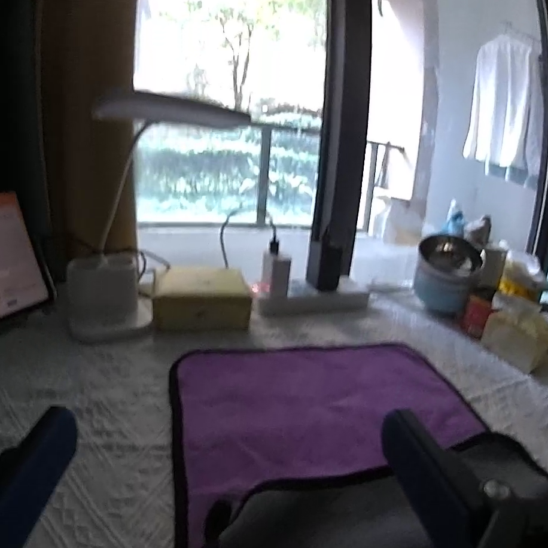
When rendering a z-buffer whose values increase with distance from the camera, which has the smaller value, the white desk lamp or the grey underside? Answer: the grey underside
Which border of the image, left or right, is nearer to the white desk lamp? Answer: left
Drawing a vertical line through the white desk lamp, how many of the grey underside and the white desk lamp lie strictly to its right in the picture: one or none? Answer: one
